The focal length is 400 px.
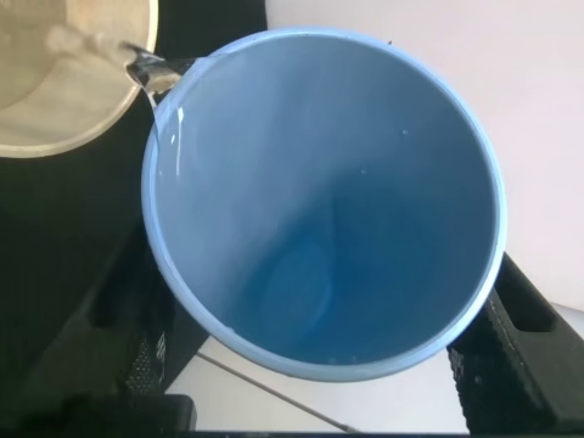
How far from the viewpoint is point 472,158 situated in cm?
8.8

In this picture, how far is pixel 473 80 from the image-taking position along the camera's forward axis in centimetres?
33.1

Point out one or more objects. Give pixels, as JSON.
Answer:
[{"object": "cream cup", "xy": [10, 84]}, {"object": "blue cup", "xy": [321, 200]}]

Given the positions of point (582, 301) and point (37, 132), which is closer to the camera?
point (37, 132)

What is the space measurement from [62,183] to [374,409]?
286mm

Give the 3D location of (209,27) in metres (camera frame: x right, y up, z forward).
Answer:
(-0.059, 0.138, 0.283)

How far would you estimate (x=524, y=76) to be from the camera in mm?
315

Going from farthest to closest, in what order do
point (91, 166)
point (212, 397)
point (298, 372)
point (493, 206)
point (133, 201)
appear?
point (212, 397) → point (133, 201) → point (91, 166) → point (493, 206) → point (298, 372)

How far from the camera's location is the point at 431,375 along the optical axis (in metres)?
0.348

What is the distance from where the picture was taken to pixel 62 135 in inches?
4.08

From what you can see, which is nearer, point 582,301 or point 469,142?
point 469,142

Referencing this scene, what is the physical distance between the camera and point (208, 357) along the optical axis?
37.2cm

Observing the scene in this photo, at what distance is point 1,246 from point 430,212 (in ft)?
0.650

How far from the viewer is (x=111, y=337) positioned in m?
0.072

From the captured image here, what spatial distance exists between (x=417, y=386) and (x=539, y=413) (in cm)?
30.4

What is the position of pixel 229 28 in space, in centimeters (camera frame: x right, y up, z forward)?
(-4.8, 14.6, 30.3)

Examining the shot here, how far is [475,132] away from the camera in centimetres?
8.6
